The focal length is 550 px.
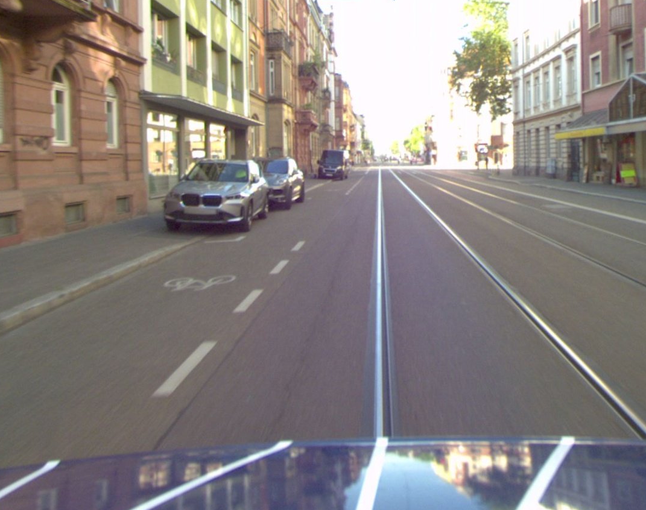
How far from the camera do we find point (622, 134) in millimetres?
24504

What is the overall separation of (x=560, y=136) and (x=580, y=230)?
725 inches

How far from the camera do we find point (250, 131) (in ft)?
91.7

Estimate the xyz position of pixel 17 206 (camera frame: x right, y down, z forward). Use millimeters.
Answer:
(-5485, -973, 10696)

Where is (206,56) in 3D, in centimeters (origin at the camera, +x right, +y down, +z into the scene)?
(-442, -771, 2087)

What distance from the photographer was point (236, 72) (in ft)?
86.9

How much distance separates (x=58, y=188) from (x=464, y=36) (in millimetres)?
45426

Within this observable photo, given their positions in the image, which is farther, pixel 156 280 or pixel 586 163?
pixel 586 163

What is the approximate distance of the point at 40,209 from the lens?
37.1 ft

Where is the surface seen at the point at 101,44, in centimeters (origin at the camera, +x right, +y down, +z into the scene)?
(-519, -501, 1301)

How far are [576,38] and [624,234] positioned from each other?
22.4 m

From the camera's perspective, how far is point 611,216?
13.9 meters

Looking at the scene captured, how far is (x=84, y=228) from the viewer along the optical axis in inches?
507

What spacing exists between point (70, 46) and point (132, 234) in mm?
4149

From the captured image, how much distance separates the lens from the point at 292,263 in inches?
365

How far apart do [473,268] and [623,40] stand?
2141 centimetres

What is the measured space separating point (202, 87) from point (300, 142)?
2350 centimetres

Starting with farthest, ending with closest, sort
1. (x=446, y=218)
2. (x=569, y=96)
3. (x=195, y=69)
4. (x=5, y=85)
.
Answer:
(x=569, y=96), (x=195, y=69), (x=446, y=218), (x=5, y=85)

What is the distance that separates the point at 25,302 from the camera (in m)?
7.27

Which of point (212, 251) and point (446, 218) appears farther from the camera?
point (446, 218)

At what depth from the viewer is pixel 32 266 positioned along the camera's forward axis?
952cm

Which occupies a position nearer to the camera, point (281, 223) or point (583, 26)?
point (281, 223)

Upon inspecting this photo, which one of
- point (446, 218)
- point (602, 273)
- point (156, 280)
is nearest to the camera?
point (602, 273)
